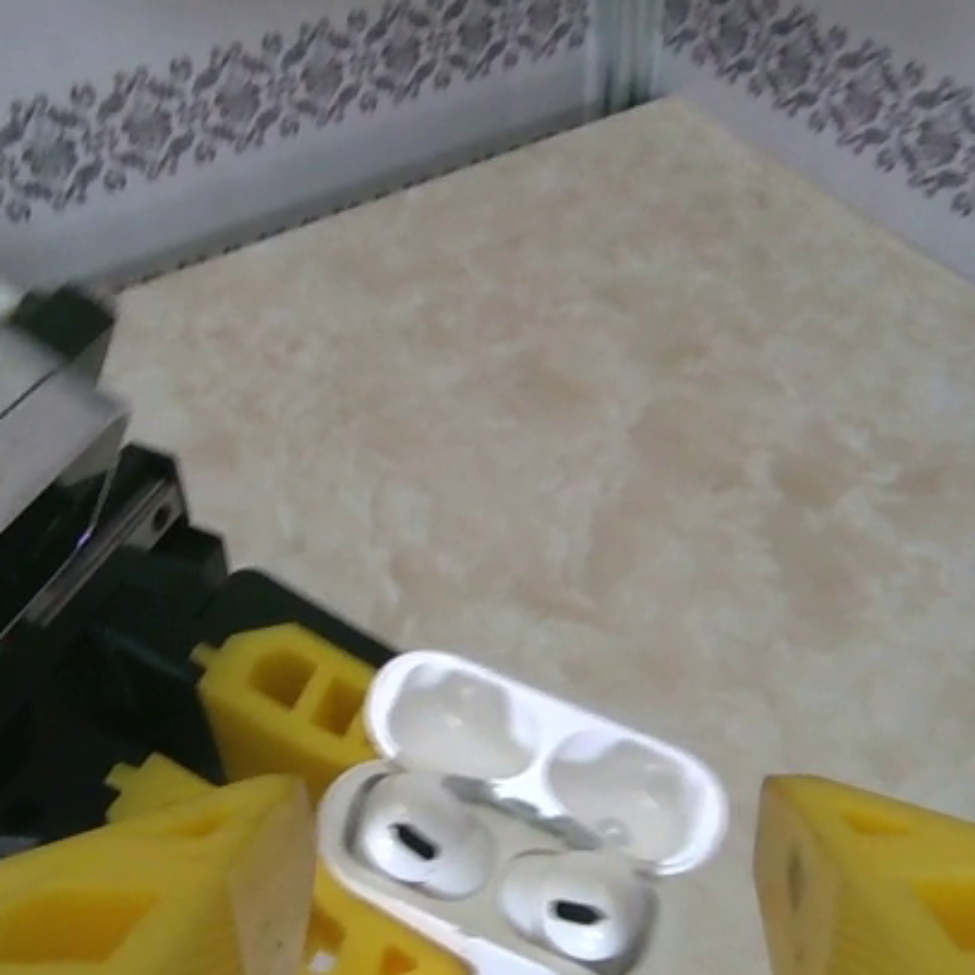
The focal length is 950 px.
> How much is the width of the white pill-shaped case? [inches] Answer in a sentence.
The white pill-shaped case is roughly 2.2 in across.
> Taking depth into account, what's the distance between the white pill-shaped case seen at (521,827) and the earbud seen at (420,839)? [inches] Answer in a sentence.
The segment joining the white pill-shaped case seen at (521,827) and the earbud seen at (420,839) has a length of 0.6 in.
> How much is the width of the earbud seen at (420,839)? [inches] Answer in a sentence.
The real width of the earbud seen at (420,839) is roughly 0.6 in.
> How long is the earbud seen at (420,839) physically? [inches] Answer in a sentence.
Lengthwise, the earbud seen at (420,839) comes in at around 0.9 in.
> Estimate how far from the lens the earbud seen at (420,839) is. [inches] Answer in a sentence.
The earbud seen at (420,839) appears at a camera distance of 5.6 in.
